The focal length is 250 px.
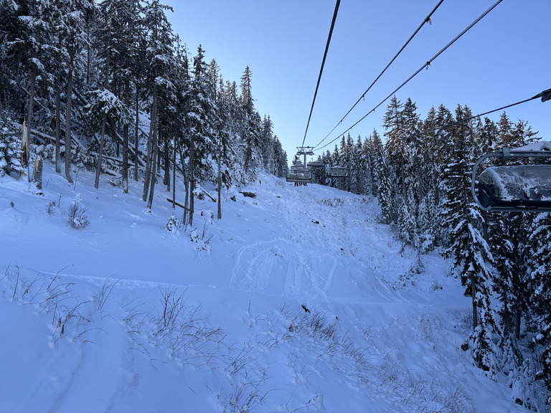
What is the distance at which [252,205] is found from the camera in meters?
33.1

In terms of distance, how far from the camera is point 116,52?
18.8 metres

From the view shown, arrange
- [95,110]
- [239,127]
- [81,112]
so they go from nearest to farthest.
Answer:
[95,110]
[81,112]
[239,127]

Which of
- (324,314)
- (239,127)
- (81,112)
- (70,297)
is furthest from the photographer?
(239,127)

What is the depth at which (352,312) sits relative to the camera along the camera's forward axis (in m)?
12.3

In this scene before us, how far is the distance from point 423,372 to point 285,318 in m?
5.19

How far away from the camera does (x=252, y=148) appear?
4450 cm

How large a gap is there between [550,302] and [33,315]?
17492 millimetres

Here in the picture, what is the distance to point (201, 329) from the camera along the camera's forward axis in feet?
17.5

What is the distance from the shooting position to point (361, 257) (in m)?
22.4

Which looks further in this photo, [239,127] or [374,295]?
[239,127]

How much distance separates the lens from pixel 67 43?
1784 centimetres

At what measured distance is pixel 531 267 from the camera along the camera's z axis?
13.9m

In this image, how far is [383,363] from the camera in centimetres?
789

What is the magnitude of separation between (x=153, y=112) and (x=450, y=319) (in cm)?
2425

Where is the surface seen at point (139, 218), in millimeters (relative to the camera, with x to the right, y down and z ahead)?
(-8019, 698, 14891)

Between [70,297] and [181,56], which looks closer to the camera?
[70,297]

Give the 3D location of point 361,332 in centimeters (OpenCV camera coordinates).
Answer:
(351, 516, 1034)

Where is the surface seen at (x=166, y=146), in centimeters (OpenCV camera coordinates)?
(-1035, -571, 2405)

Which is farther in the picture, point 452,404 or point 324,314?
point 324,314

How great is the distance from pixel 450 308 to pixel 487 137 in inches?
784

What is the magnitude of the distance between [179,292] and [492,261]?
15.2m

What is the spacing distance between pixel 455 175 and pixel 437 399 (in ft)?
37.8
